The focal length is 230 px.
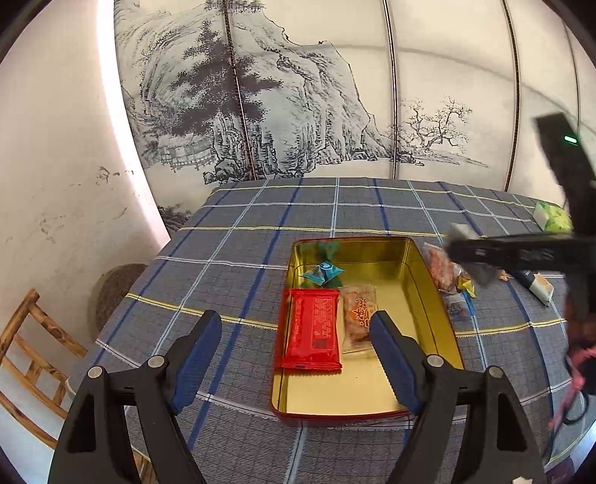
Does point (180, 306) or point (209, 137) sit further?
point (209, 137)

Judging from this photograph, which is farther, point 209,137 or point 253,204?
point 209,137

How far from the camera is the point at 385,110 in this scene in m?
0.629

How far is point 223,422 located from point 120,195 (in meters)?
0.982

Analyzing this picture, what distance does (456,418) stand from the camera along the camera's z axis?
144mm

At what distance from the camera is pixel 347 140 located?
0.707 metres

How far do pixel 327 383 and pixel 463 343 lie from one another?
17.5 centimetres

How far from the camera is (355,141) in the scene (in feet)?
2.312

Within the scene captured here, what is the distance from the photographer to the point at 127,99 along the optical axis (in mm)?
611

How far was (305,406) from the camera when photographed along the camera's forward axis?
0.619ft

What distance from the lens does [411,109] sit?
60.6 cm

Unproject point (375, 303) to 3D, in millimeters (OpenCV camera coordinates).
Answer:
(92, 72, 263)

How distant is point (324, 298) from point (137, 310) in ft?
0.986

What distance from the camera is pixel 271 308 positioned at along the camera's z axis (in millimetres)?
301

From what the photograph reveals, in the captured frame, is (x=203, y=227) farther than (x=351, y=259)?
Yes

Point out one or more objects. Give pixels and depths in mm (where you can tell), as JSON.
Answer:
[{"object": "cloth-covered table", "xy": [228, 282], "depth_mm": 347}, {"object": "painted screen", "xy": [297, 107], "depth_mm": 655}, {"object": "pouch", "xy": [552, 218]}, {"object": "tin", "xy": [434, 309], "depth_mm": 229}, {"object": "wooden chair", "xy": [33, 373]}, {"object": "biscuit pack", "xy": [538, 285]}]

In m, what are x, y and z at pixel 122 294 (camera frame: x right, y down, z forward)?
(-0.667, 0.193, 0.693)

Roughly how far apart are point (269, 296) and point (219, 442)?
20.5cm
